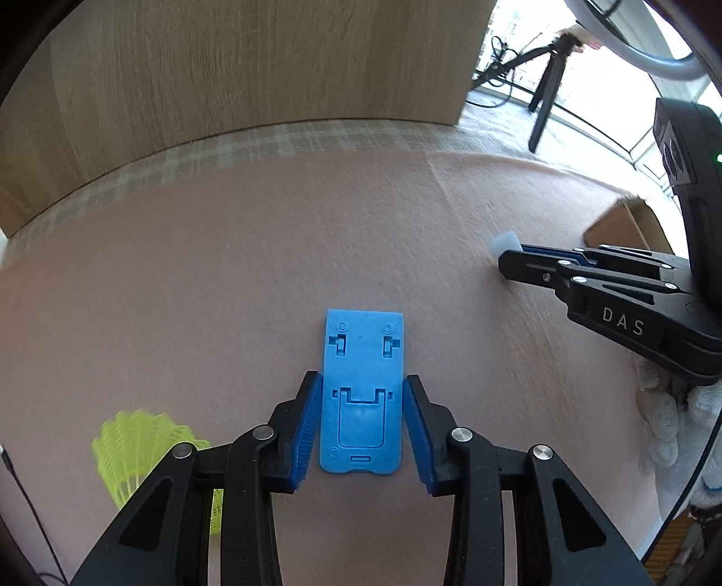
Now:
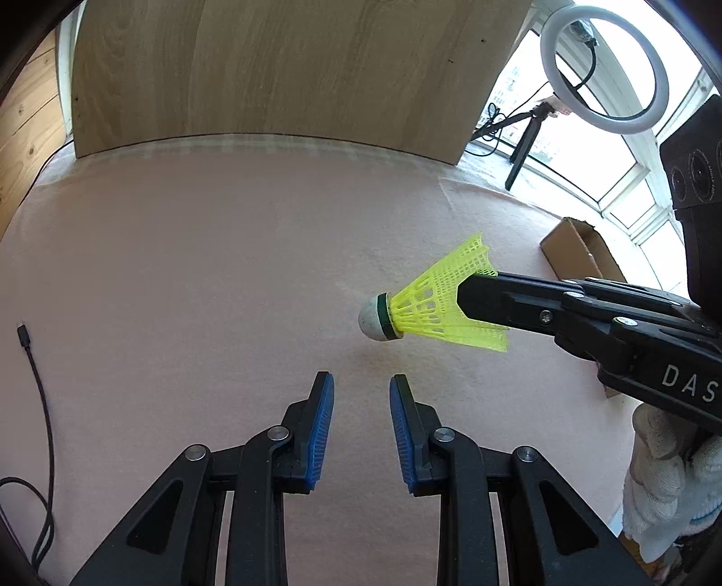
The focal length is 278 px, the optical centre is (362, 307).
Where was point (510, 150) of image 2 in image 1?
[528, 97]
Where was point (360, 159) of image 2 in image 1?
[296, 150]
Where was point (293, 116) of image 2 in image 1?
[195, 115]
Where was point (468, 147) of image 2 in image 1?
[472, 96]
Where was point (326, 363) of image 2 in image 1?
hidden
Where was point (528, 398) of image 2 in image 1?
hidden
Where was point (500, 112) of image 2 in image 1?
[508, 47]
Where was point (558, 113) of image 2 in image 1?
[586, 47]
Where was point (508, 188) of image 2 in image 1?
[533, 150]
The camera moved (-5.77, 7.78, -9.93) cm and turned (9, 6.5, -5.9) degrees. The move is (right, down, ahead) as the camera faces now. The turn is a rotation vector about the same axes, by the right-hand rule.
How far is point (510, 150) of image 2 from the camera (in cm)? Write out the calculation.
Match in image 1: (528, 97)
Lens distortion: too large to triangulate
Estimated depth ≈ 52.0 cm
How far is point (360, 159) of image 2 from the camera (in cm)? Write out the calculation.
Match in image 1: (296, 150)
Lens distortion: too large to triangulate
Estimated depth ≈ 29.3 cm
